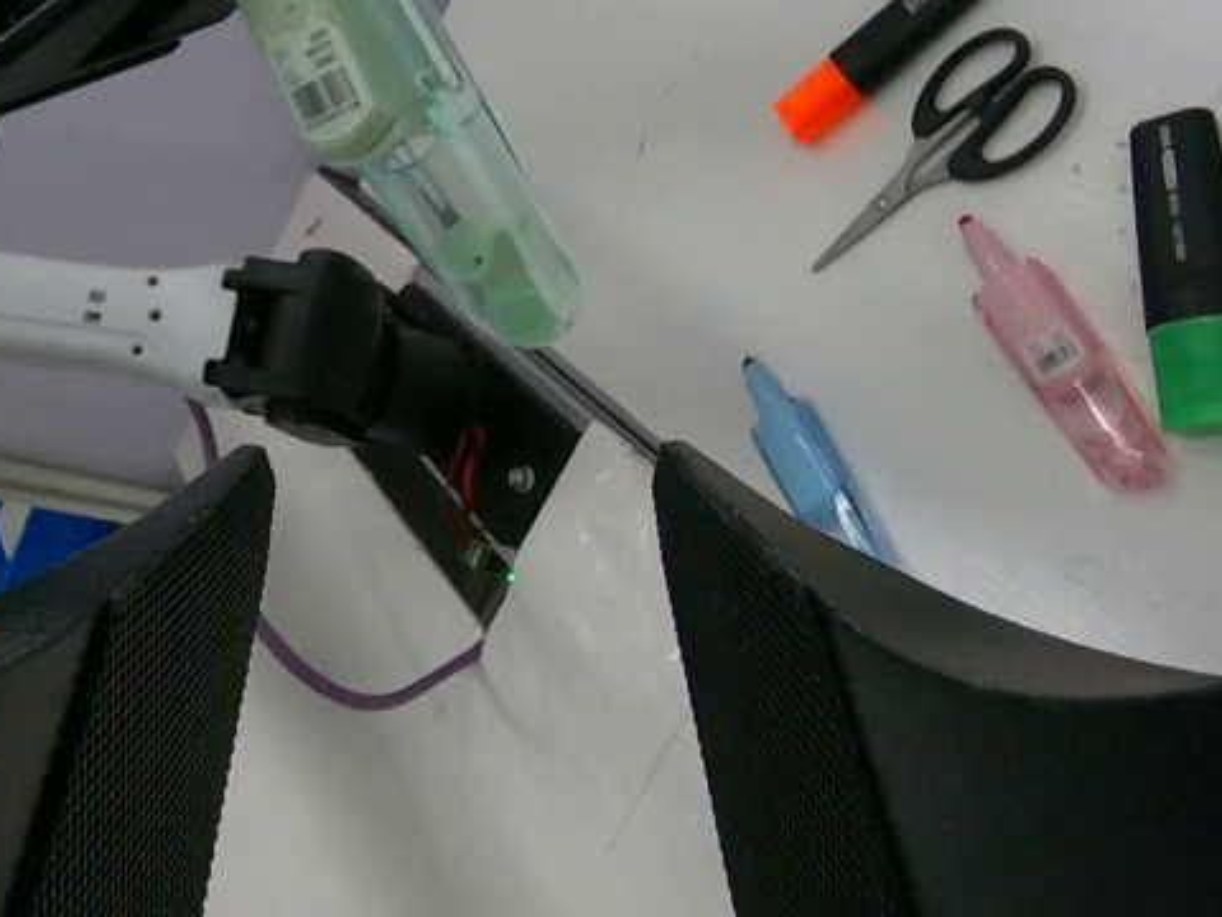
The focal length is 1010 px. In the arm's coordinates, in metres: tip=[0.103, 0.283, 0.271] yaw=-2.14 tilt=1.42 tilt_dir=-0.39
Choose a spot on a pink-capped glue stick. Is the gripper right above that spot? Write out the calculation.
Pink-capped glue stick: at (1032, 317)
Spot straight below the gripper: (1137, 628)
Error right in the picture ≈ -0.001 m
Error up in the picture ≈ 0.102 m
Picture right, in the arm's axes = (cos(yaw), sin(yaw)) = (cos(-2.14), sin(-2.14)) = (-0.539, -0.842)
Picture up, in the arm's axes = (-sin(yaw), cos(yaw)) = (0.842, -0.539)
Move = error right × picture right + error up × picture up = -0.001 × (-0.539, -0.842) + 0.102 × (0.842, -0.539) = (0.086, -0.054) m
Goal = tip + move = (0.103, 0.283) + (0.086, -0.054) = (0.189, 0.229) m
Distance to move = √(0.086² + (-0.054)²) = 0.102 m
Lined up (within 0.02 m)? 0.102 ≥ 0.02, so no
